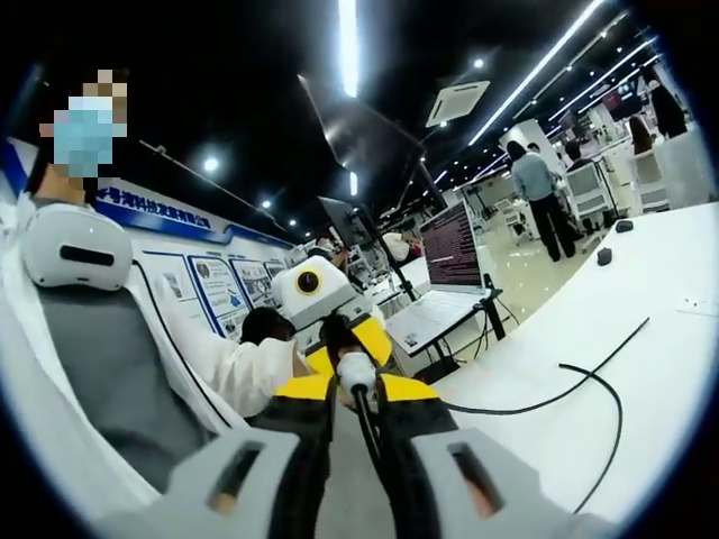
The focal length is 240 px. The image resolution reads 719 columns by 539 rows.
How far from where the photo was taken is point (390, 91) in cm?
223.7

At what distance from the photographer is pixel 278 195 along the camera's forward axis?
3.38 meters

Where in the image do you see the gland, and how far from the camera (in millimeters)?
(356,372), 113 millimeters

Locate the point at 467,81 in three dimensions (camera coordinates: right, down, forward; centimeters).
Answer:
(139.7, -243.9, 207.9)

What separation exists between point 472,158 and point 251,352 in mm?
6262

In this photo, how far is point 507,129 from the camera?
4457mm

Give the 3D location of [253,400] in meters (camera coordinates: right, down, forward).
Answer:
(-0.172, 0.211, 0.313)

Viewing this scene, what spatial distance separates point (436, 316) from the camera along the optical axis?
0.60 metres

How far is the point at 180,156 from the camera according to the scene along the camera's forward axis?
1614 millimetres

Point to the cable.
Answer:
(365, 421)

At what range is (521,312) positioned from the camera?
186.4cm

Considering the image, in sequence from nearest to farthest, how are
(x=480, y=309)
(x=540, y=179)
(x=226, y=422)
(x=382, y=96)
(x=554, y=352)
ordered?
(x=226, y=422) → (x=554, y=352) → (x=480, y=309) → (x=540, y=179) → (x=382, y=96)

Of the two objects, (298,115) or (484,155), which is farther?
(484,155)

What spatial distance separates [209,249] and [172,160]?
3.444ft

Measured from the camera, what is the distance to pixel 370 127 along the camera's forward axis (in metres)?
0.48

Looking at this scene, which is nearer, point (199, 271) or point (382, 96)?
point (199, 271)

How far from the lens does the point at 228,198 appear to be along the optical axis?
8.707 feet

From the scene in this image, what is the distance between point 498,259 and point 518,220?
855 millimetres

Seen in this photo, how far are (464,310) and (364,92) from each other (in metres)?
2.67
